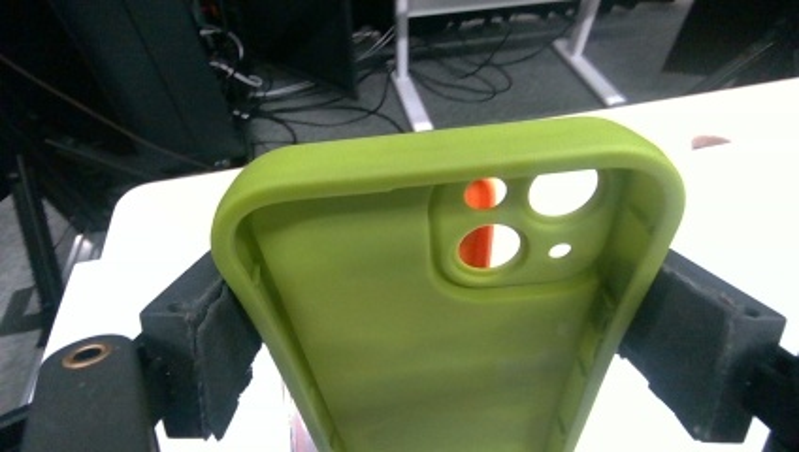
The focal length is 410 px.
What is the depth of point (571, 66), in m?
1.670
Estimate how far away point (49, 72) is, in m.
0.945
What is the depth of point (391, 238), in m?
0.077
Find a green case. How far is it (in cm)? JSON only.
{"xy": [440, 355], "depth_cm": 9.6}
